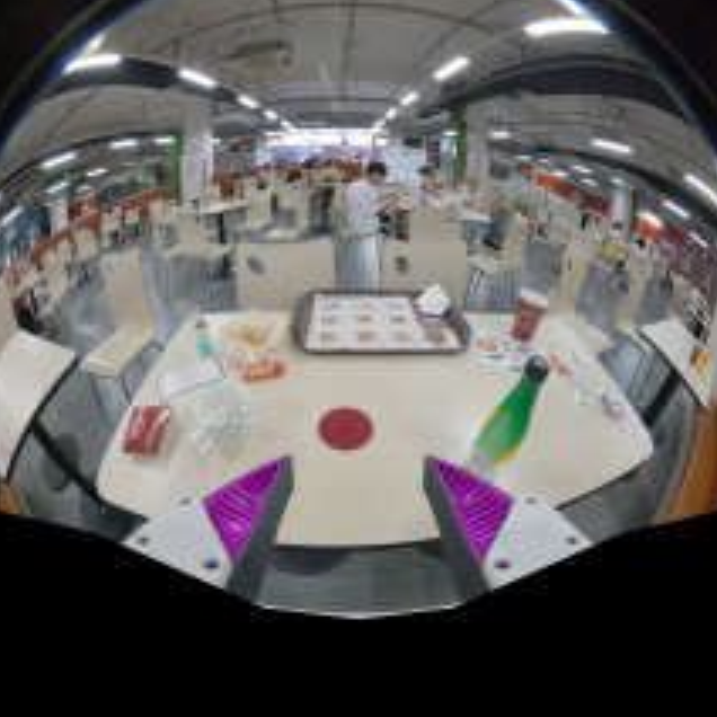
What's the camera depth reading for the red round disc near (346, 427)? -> 47.9cm
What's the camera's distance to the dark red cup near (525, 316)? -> 65.7cm
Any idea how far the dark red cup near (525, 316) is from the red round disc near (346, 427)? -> 52.5cm
